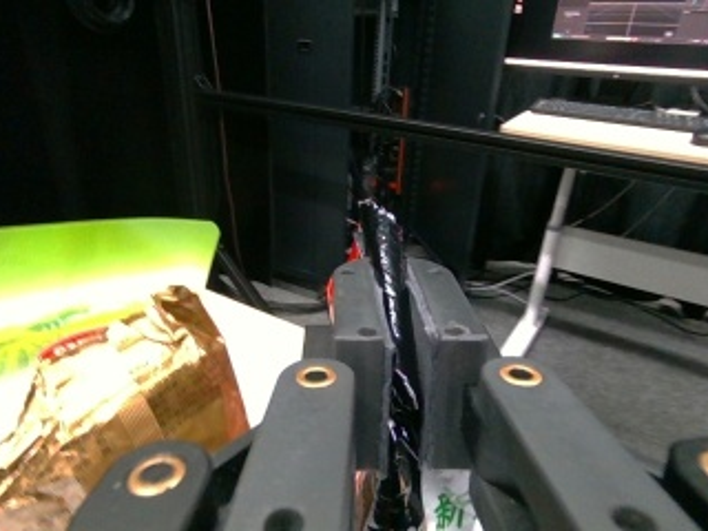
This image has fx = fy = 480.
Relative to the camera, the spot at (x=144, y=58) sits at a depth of 1288mm.
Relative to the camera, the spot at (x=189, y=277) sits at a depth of 276mm.
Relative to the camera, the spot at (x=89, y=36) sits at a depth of 1142mm.
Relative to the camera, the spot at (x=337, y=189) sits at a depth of 1590mm.
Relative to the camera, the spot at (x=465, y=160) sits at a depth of 1610mm.
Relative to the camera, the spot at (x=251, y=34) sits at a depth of 1441mm.
